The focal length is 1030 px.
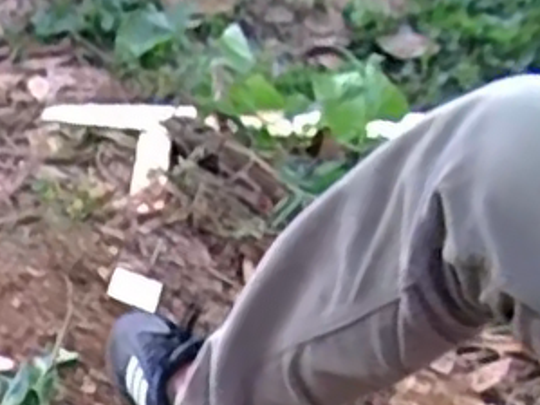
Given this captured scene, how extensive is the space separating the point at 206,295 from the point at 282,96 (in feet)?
1.726

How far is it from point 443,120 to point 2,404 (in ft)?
1.777

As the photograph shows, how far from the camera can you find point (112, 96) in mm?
1652

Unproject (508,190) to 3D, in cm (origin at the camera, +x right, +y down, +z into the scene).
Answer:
(12.1, -0.6, 55.6)

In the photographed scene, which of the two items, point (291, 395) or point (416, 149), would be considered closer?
point (416, 149)

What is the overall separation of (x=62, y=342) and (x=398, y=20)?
1.205 meters

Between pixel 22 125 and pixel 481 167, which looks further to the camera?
pixel 22 125

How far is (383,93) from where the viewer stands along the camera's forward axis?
1.463 metres

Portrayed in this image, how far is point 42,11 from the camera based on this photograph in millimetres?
2031

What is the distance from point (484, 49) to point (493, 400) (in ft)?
3.510

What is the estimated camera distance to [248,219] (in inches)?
52.99

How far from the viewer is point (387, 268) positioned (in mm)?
646

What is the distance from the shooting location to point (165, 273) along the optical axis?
1264 millimetres

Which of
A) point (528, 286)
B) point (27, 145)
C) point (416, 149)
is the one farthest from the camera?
point (27, 145)

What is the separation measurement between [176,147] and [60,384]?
51.1 centimetres

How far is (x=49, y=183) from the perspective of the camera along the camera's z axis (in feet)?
4.631

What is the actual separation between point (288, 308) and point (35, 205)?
68.9 cm

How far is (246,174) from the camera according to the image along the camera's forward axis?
4.569 ft

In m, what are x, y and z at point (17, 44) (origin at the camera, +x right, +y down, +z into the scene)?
(-0.472, -0.297, 1.896)

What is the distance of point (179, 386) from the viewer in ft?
2.921

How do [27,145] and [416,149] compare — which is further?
[27,145]

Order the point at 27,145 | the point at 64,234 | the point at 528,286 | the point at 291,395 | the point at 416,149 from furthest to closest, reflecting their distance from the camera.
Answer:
the point at 27,145, the point at 64,234, the point at 291,395, the point at 416,149, the point at 528,286

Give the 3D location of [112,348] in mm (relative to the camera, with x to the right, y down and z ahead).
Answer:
(-165, 154, 1080)
